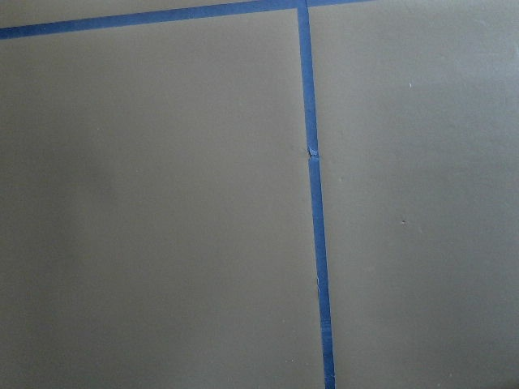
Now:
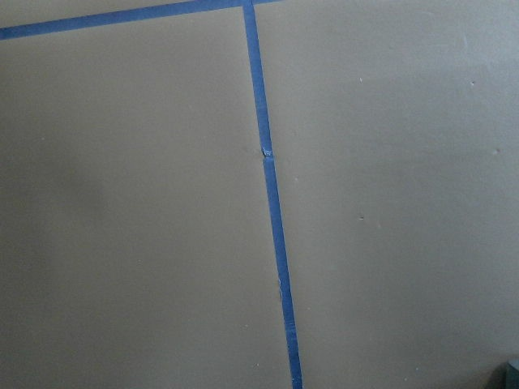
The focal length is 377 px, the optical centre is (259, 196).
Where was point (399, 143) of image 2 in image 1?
[445, 149]
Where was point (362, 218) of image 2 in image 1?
[403, 222]
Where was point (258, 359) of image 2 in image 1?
[292, 355]
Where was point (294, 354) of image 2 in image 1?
[328, 352]
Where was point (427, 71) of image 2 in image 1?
[477, 79]
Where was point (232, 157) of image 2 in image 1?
[278, 155]
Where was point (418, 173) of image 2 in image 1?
[463, 180]
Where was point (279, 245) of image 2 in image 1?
[319, 244]
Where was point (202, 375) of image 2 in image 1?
[236, 367]
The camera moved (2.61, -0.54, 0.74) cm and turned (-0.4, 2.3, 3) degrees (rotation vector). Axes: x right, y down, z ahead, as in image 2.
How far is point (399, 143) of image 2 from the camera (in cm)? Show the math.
Match in image 1: (445, 149)
Lens distortion: small
With the camera's turn undone = (445, 149) rotated by (0.4, -2.3, -3) degrees = (424, 138)
Disparity in x = 424 - 399 = 25 px
Pixels from centre = 424 - 259 = 165 px
Depth = (focal length × move right - pixels from centre × move ahead) / disparity = (377 × 2.61 - 165 × 0.74) / 25 = (983.97 - 122.1) / 25 = 861.87 / 25 = 34.5 cm
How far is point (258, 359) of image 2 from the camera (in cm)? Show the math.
Match in image 1: (292, 355)
Lens distortion: small
With the camera's turn undone = (292, 355) rotated by (0.4, -2.3, -3) degrees = (285, 350)
Disparity in x = 285 - 258 = 27 px
Pixels from centre = 285 - 259 = 26 px
Depth = (focal length × move right - pixels from centre × move ahead) / disparity = (377 × 2.61 - 26 × 0.74) / 27 = (983.97 - 19.24) / 27 = 964.73 / 27 = 35.7 cm
